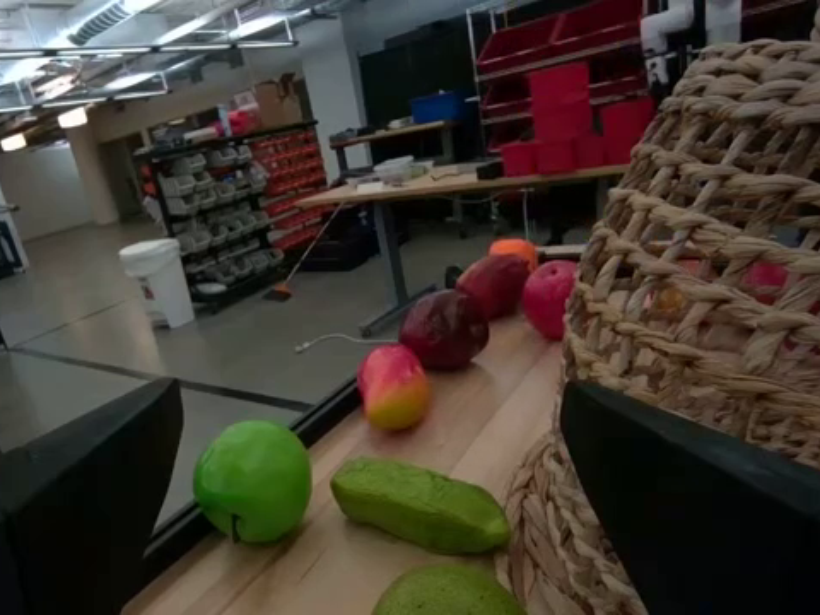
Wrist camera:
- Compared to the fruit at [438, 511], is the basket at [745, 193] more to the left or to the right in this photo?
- Right
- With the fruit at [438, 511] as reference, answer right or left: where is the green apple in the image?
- Left
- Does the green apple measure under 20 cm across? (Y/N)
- Y
